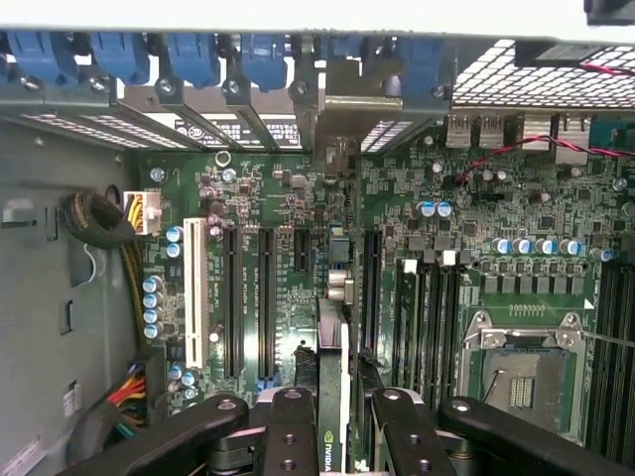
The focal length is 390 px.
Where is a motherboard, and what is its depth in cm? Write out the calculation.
Position in the image: (468, 280)
Opposite edges: (143, 257), (619, 293)
Apparent size = sqrt((619 - 143)**2 + (293 - 257)**2) = 477 px
Physical size ~ 28.5 cm
Depth = focal length * physical size / apparent size = 390 * 28.5 / 477 = 23.3 cm
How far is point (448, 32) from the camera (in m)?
0.075
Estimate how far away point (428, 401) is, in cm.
23.8
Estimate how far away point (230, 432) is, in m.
0.095
